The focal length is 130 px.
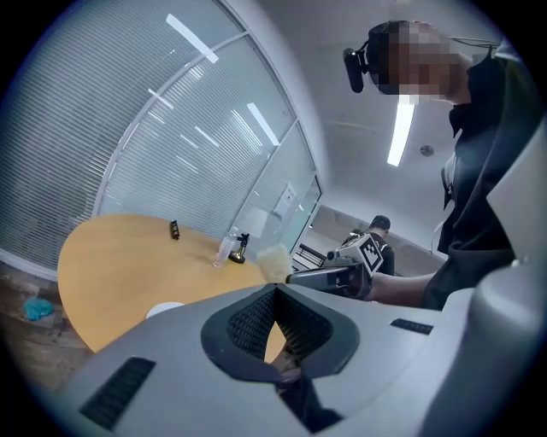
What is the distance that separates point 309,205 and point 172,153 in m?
2.489

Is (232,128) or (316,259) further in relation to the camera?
(316,259)

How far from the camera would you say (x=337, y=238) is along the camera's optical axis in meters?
3.857

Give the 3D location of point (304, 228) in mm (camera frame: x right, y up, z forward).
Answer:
(700, -220, 2876)

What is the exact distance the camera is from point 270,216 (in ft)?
5.619

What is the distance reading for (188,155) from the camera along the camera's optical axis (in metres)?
0.737

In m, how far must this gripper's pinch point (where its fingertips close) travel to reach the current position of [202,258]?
0.648

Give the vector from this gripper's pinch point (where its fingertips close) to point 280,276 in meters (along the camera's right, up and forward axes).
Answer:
(0.003, -0.040, 0.085)

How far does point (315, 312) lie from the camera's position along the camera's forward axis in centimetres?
6.2

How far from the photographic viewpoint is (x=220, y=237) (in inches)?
48.26

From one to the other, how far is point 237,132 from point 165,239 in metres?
0.933

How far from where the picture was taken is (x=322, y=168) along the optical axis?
2.275m

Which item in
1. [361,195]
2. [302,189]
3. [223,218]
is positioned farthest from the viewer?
[361,195]

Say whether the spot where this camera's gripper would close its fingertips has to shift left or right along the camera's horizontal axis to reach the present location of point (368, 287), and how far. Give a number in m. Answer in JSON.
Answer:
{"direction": "right", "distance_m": 0.165}

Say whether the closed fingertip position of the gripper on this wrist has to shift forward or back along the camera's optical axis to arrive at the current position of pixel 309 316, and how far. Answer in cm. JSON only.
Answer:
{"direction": "back", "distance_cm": 4.5}

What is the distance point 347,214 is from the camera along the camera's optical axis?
2621 mm

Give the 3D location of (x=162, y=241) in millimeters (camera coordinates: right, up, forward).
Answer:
(-543, -114, 512)

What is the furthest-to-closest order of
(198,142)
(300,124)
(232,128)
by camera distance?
1. (300,124)
2. (232,128)
3. (198,142)

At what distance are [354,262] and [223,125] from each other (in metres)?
1.128

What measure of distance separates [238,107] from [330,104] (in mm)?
1477

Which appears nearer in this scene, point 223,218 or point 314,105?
point 223,218

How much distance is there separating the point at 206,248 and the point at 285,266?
2.333 feet

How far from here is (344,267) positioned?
19.9cm

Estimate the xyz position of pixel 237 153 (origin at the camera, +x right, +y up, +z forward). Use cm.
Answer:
(-31.2, 56.0, 100.7)

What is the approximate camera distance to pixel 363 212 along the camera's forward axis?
245.4 cm

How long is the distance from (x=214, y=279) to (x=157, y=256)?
0.826 ft

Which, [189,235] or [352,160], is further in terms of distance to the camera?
[352,160]
